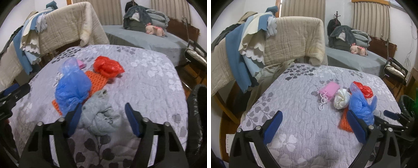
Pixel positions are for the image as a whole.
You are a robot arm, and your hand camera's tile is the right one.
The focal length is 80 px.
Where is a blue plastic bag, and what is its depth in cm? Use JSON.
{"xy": [361, 104], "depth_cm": 15.6}
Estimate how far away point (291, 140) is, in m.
0.139
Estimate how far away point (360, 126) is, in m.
0.070
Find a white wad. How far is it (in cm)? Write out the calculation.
Position in the image: (341, 99)
Edges: (339, 109), (344, 88)
Size in the image = √((344 − 339)² + (109 − 88)²) = 22 px
Real size ≈ 5.5 cm
Depth = focal length × real size / size in the image = 80 × 5.5 / 22 = 20.0 cm
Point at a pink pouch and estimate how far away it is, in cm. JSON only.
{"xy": [329, 91], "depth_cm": 23.8}
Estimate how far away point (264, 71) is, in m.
1.429
